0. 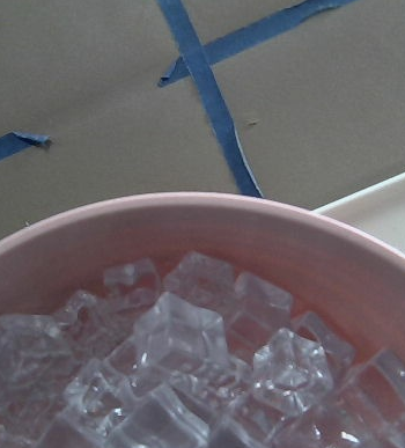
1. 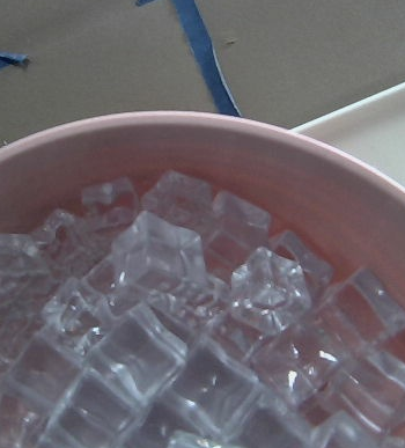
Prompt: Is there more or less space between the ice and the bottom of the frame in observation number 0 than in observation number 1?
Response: less

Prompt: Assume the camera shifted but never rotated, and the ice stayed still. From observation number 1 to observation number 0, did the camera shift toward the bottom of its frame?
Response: no

